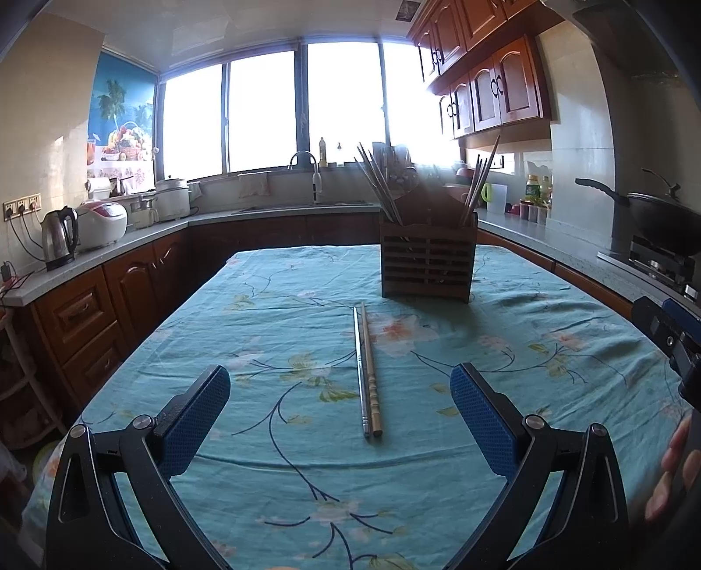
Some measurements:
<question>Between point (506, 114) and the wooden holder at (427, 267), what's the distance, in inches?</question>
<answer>43.8</answer>
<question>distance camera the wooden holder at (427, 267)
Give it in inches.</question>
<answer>14.9</answer>
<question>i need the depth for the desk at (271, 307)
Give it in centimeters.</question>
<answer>38.6</answer>
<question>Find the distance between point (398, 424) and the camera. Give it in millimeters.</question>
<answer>185</answer>
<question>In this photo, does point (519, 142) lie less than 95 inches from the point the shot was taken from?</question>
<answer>Yes</answer>
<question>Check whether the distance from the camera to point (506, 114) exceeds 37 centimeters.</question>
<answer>Yes</answer>
